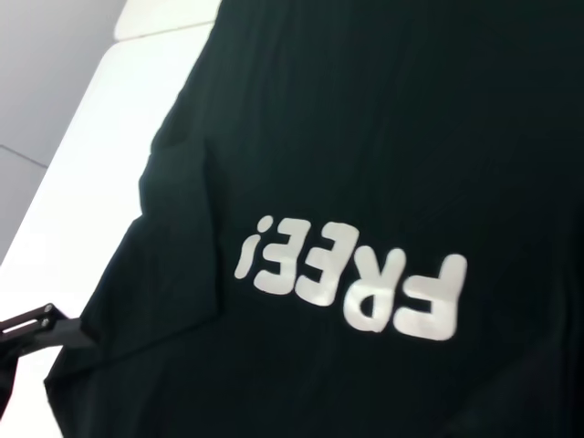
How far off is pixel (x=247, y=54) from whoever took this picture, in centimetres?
49.7
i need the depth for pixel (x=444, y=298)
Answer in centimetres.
28.5
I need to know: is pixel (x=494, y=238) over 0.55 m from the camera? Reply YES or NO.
NO
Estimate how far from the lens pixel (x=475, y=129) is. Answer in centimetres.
31.4
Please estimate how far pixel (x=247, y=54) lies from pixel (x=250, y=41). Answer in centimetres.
1.4
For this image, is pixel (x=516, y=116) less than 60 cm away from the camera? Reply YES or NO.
YES
